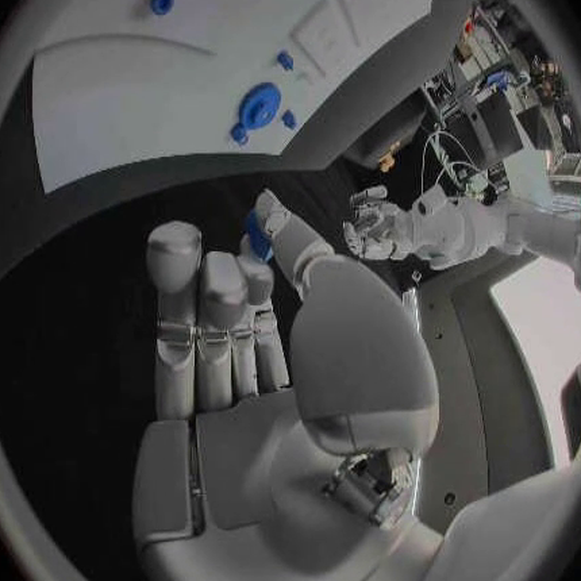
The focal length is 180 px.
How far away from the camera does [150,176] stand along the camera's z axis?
0.175 m

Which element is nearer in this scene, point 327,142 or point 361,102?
point 361,102

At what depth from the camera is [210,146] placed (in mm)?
206

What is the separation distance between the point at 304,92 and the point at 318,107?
0.228 ft

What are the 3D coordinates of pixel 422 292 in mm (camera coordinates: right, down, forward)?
(2065, 36, 2414)

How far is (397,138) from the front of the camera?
3.579 feet

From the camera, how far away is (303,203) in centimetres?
130.4

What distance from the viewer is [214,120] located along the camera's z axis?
172 mm

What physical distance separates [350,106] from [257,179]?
0.801 meters

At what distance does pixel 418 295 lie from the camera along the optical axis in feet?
7.993

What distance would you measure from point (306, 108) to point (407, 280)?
3036 mm

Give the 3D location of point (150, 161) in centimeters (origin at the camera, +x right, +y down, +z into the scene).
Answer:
(-16.8, -12.3, 15.8)

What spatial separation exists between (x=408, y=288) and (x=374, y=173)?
1577 millimetres

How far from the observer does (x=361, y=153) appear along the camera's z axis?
1.264 meters

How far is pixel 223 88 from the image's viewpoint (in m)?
0.140

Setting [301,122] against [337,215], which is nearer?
[301,122]

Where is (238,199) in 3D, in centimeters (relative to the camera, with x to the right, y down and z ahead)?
(-27.2, -38.2, 87.8)

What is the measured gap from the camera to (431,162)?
185.0 cm

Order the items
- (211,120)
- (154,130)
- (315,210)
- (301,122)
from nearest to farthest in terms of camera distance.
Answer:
(154,130)
(211,120)
(301,122)
(315,210)

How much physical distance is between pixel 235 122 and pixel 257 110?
0.036 m

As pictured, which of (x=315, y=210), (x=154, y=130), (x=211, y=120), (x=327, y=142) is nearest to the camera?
(x=154, y=130)

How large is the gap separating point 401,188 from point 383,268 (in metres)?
1.046
